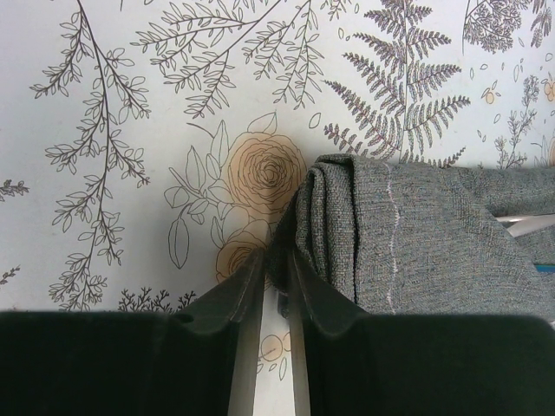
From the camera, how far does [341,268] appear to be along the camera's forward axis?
12.8 centimetres

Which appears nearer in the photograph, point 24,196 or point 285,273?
point 24,196

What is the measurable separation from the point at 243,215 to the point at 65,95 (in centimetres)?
8.0

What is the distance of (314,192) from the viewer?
0.431 feet

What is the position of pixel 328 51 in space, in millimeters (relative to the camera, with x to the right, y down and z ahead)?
(24, -77, 164)

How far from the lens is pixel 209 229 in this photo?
0.144 m

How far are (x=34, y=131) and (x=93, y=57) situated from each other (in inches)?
1.34

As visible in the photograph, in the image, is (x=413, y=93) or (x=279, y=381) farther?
(x=413, y=93)

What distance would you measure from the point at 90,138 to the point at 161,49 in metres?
0.044

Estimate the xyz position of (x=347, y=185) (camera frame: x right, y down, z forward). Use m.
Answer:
(0.027, -0.010, 0.130)

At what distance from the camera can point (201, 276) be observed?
0.472ft

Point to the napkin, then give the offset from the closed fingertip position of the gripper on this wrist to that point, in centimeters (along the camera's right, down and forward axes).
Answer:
(416, 235), offset (6.2, -0.9, -0.2)

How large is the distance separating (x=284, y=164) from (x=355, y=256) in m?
0.054

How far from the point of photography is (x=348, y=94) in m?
0.169

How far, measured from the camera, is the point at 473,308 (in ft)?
0.570

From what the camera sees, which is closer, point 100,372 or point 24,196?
point 100,372

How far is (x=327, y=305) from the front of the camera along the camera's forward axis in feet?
0.275

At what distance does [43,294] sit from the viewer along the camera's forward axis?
0.121 m
